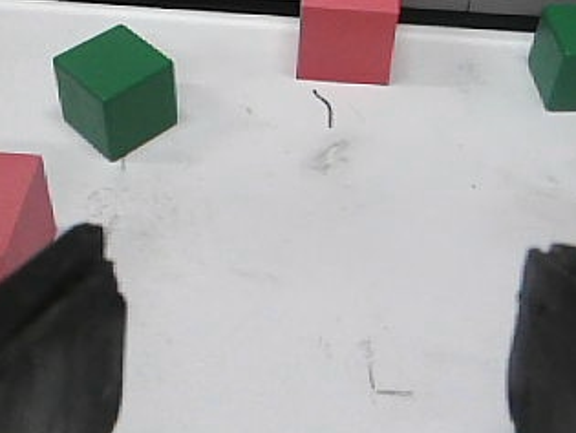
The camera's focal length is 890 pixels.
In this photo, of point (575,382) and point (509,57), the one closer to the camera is point (575,382).
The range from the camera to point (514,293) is 47.2 centimetres.
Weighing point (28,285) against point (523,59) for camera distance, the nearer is point (28,285).
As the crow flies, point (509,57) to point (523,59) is 1.0 centimetres.
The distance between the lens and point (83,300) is 10.1 centimetres.
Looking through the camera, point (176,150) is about 52.7 centimetres away.
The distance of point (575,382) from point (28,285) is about 6.0 centimetres.
